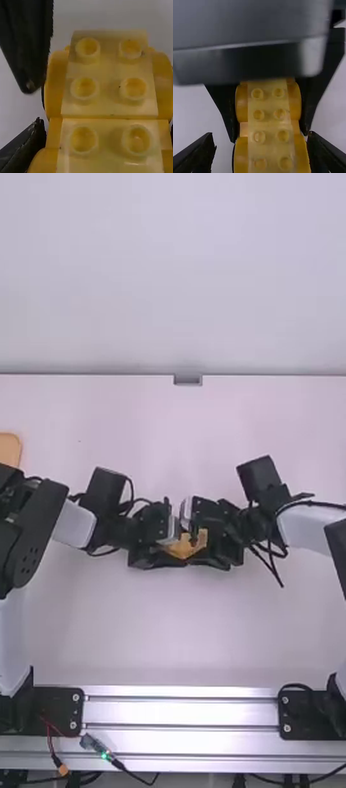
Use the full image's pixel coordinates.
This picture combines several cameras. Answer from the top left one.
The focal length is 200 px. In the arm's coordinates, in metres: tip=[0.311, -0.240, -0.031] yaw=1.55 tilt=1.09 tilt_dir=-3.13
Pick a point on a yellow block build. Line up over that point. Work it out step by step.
Yellow block build: pixel (109, 82)
Going straight down, the gripper lands at: (103, 130)
Offset right in the image ≈ 0.005 m
Offset up in the image ≈ 0.007 m
Image right, in the arm's axes = (cos(yaw), sin(yaw)) = (cos(1.55), sin(1.55)) = (0.021, 1.000)
Image up, in the arm's axes = (-sin(yaw), cos(yaw)) = (-1.000, 0.021)
Move = offset right * image right + offset up * image up = 0.005 * (0.021, 1.000) + 0.007 * (-1.000, 0.021) = (-0.007, 0.005) m
New position = tip + move = (0.311, -0.240) + (-0.007, 0.005) = (0.304, -0.235) m
Length of the move = sqrt((-0.007)^2 + 0.005^2) = 0.009 m
Lined up before moving (within 0.02 m)? 0.009 < 0.02, so yes
